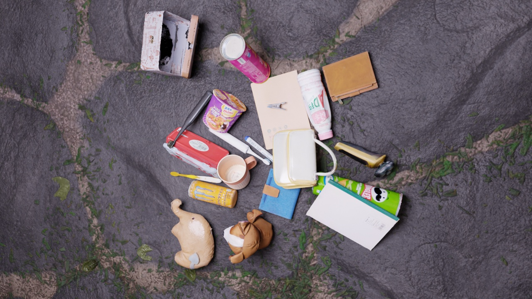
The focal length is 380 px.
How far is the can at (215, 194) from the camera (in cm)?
118.2
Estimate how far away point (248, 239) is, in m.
1.020
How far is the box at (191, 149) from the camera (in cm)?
119.4
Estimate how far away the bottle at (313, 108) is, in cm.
107.5
